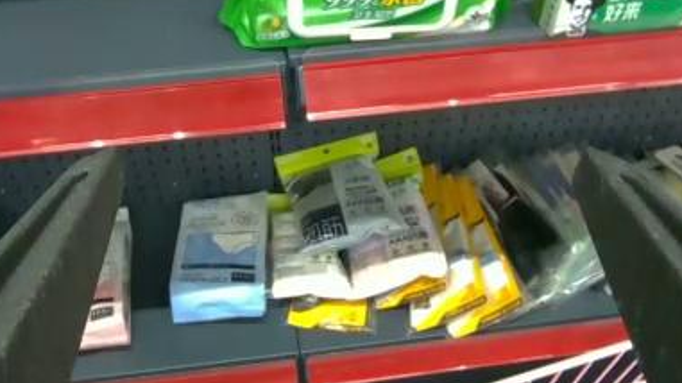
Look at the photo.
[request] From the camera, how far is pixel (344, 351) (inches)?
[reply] 27.8 inches, roughly.
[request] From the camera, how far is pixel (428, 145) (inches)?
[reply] 34.1 inches, roughly.
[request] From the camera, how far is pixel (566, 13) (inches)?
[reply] 16.3 inches, roughly.
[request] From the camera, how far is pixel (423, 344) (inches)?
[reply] 28.2 inches, roughly.
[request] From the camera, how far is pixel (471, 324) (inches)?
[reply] 28.0 inches, roughly.
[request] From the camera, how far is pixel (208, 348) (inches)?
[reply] 27.8 inches, roughly.
